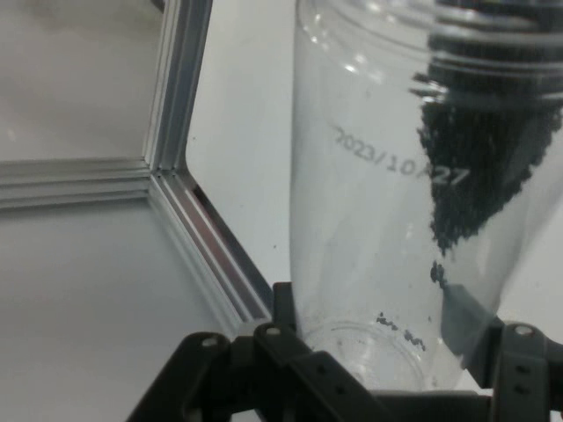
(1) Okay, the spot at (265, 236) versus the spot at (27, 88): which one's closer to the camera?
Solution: The spot at (265, 236), I think.
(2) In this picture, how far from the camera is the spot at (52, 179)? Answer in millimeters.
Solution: The spot at (52, 179) sits about 925 mm away.
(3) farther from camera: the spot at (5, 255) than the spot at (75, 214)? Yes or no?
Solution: No.
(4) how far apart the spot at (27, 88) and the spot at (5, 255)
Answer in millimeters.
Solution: About 606 mm apart.
